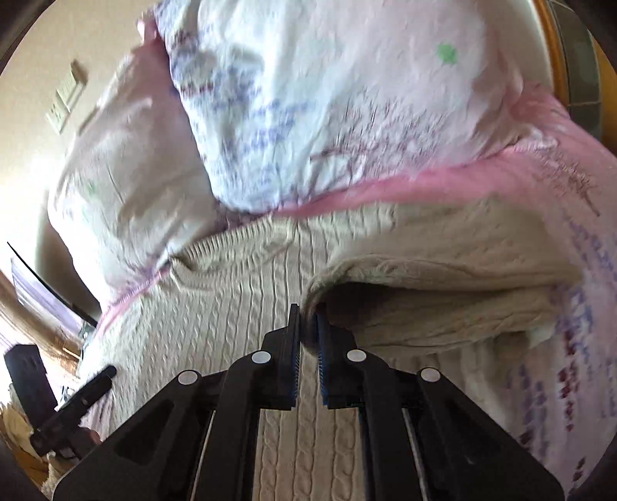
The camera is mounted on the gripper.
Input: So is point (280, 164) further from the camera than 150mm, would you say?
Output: yes
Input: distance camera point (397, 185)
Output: 231mm
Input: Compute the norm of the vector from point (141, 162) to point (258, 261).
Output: 211mm
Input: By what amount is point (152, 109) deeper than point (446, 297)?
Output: 93mm
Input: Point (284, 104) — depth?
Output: 197mm
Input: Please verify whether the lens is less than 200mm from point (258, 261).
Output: no
